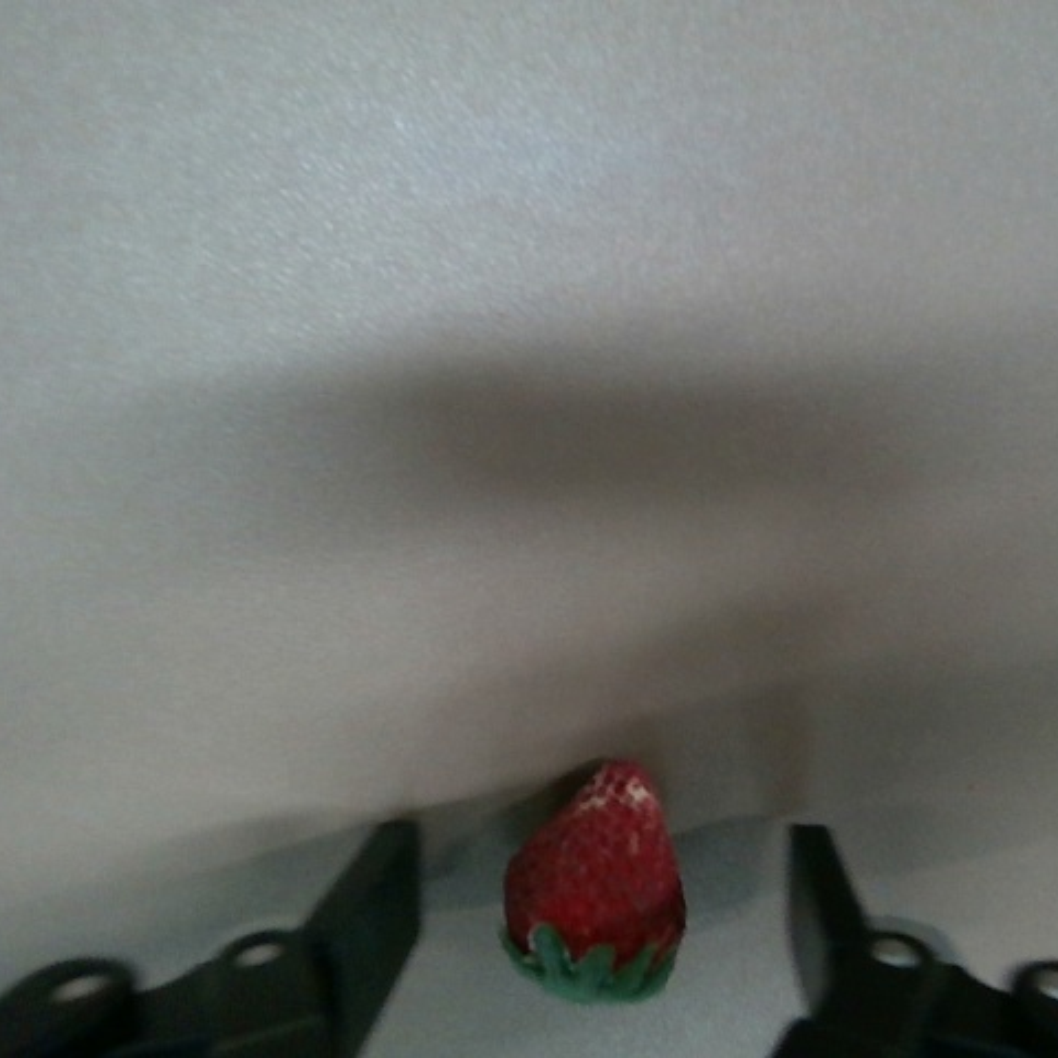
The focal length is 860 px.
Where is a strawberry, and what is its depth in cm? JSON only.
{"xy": [594, 893], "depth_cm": 12.9}
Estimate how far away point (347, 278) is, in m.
0.124
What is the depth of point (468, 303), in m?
0.127
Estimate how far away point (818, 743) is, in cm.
15.2
